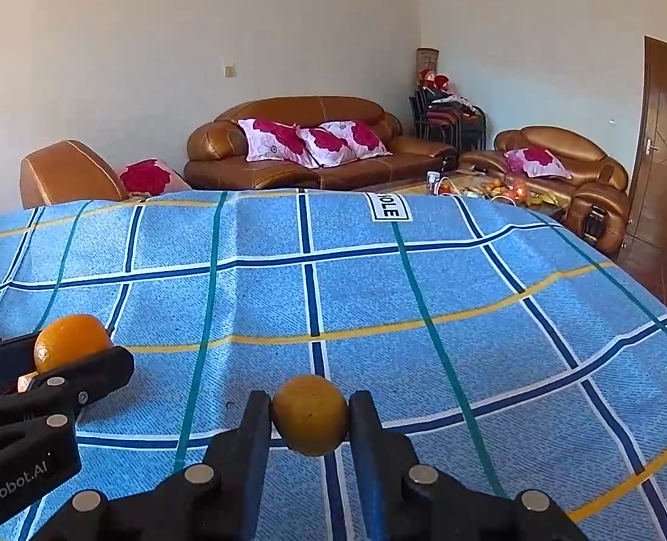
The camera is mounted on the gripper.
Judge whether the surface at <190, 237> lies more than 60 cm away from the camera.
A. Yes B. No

B.

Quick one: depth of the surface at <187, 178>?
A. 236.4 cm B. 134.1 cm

A.

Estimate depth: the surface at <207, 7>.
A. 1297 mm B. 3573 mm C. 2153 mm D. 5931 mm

C.

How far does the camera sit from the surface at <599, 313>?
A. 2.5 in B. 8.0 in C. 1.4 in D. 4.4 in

B.

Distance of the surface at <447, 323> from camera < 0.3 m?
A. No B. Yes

B.

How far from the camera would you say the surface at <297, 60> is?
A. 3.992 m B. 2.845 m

B.

